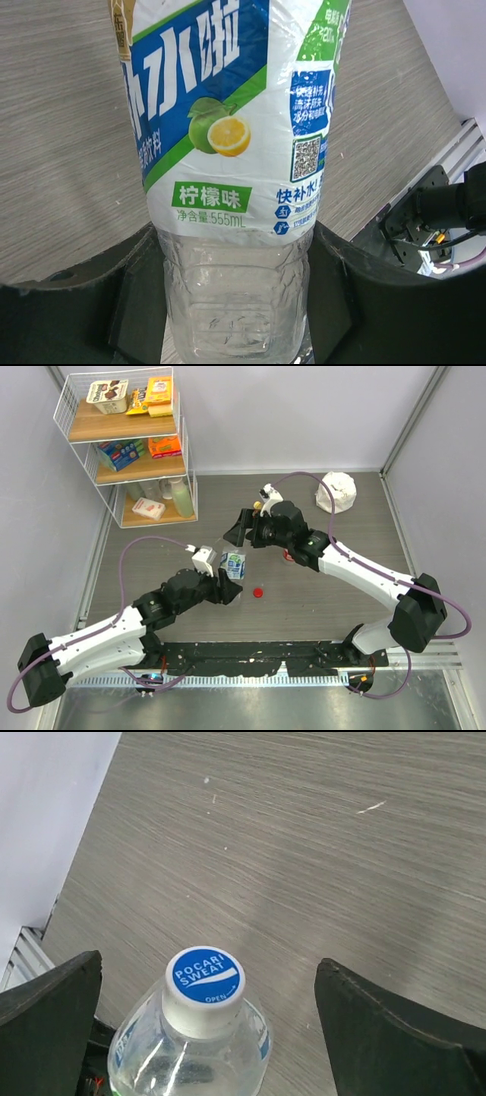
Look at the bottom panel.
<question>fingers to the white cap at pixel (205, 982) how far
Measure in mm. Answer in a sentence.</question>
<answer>From the fingertips, the distance to the white cap at pixel (205, 982) comes to 13 millimetres.</answer>
